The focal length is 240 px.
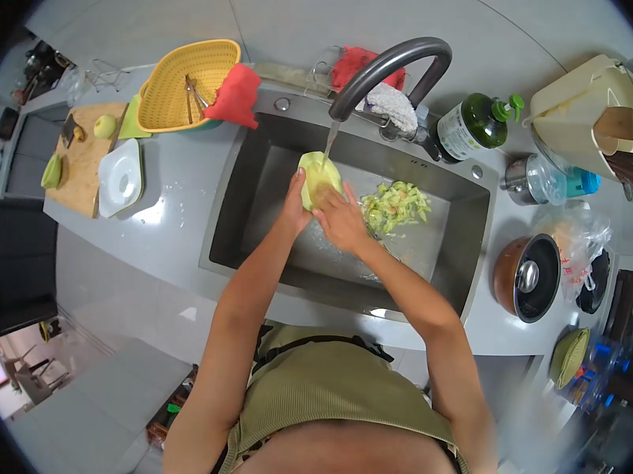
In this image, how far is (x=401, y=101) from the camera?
33.9 cm

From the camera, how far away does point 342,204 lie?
47.0cm

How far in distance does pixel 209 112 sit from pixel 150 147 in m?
0.24

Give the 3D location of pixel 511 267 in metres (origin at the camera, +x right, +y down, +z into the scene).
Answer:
(0.455, 0.070, 0.430)

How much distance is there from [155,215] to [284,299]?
37.6cm

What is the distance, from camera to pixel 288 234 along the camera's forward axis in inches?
18.10

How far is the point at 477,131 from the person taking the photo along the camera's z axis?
33.9 centimetres

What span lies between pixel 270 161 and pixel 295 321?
0.46m

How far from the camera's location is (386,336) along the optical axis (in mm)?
515

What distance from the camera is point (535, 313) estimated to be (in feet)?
1.41

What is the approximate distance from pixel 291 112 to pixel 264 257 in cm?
33.7

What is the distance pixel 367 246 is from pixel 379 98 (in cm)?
26.0

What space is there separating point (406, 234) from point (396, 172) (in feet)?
0.64

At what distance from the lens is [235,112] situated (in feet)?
1.37

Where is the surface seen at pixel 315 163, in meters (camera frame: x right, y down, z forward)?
(-0.003, -0.156, 0.502)

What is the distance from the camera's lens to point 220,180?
1.643ft

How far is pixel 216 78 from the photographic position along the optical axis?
1.571 ft

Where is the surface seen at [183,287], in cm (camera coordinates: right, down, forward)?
(-31.5, 11.9, 50.3)
